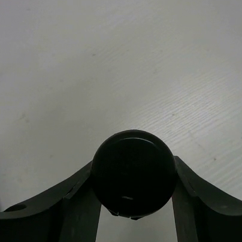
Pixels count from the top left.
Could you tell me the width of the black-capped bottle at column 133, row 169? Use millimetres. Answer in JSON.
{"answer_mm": 41}
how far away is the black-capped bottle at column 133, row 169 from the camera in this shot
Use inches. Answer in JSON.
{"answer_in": 4.2}
